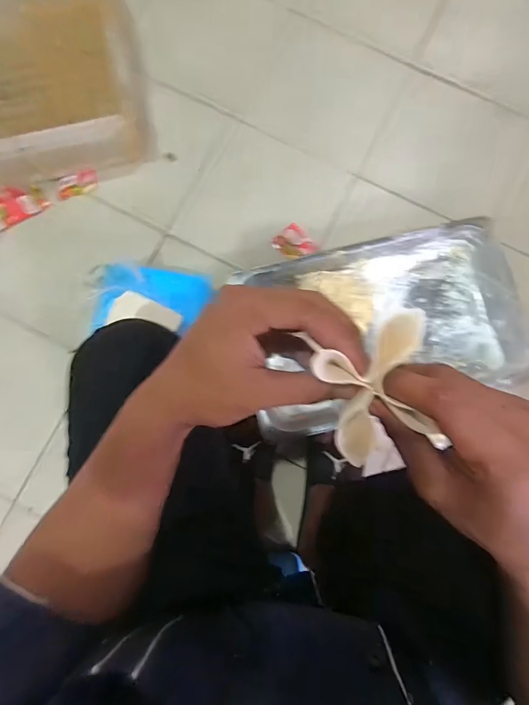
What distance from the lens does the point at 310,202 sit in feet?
2.65

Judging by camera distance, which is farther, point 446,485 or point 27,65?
point 27,65

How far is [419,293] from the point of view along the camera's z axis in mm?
782

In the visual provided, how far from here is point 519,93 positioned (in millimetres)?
862

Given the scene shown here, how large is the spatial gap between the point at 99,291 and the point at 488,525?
582 mm

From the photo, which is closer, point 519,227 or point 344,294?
point 344,294

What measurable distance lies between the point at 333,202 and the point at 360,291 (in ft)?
0.68

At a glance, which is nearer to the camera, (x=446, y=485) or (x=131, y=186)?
(x=446, y=485)

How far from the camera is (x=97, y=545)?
27.3 centimetres

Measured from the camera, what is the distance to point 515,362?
2.390 feet

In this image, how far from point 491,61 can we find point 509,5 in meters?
0.14

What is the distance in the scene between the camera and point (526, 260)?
824 millimetres

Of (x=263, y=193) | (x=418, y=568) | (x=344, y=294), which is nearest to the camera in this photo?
(x=418, y=568)

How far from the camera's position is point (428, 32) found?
873mm

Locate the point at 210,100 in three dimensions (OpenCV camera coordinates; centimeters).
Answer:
(-12.3, -58.0, 87.1)

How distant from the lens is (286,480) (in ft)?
2.42

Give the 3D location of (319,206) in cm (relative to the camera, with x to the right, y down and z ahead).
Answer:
(11.7, -31.0, 80.2)

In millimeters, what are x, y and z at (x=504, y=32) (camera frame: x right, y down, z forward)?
(536, -716, 846)

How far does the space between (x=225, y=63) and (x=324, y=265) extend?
55.9cm

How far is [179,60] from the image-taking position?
2.777ft

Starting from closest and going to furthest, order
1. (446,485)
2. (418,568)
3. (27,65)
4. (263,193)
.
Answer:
(446,485) → (418,568) → (263,193) → (27,65)

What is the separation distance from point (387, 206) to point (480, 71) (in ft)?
1.26

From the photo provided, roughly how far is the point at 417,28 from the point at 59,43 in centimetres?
87.5
